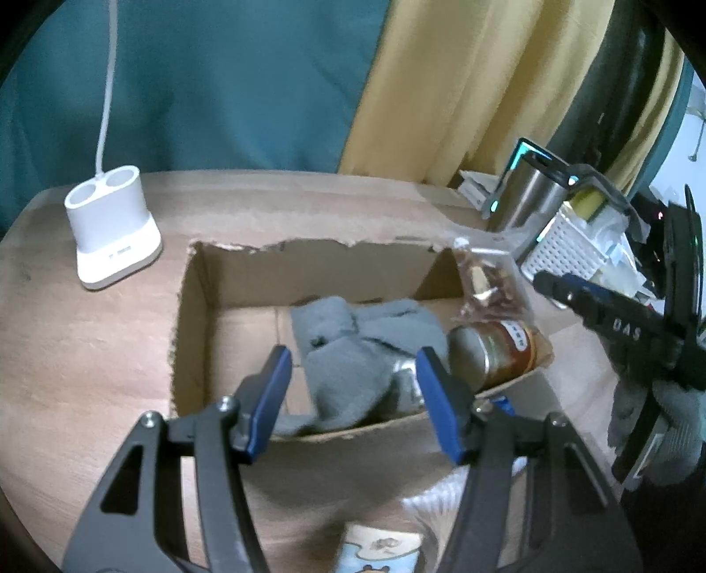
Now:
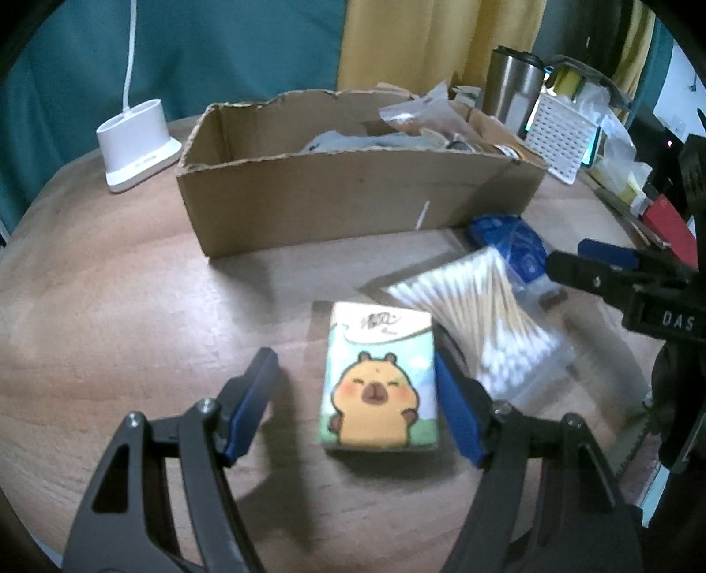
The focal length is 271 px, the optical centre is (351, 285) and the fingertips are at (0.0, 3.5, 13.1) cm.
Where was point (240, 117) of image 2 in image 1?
[228, 259]
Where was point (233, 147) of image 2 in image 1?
[219, 288]
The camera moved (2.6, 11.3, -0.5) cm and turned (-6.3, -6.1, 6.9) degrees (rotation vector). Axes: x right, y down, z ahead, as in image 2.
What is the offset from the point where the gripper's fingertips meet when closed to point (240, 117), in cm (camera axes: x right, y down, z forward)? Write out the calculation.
In image 1: (228, 259)
Lens distortion: too large to triangulate
Estimated depth: about 18.0 cm
Right of the camera: about -9.3 cm
Down from the camera: about -14.0 cm
From the fingertips = (right, down, depth) - fingertips = (-9.3, -14.0, 18.0) - (0.0, 3.5, 13.1) = (-9.3, -17.5, 4.9) cm
Between the fingers? no
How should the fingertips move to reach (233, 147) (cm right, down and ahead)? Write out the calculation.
In image 1: (219, 288)
Lens distortion: too large to triangulate
Estimated depth: about 19.8 cm
Right of the camera: about -10.4 cm
Down from the camera: about -12.1 cm
From the fingertips = (right, down, depth) - fingertips = (-10.4, -12.1, 19.8) - (0.0, 3.5, 13.1) = (-10.4, -15.6, 6.7) cm
Between the fingers? no
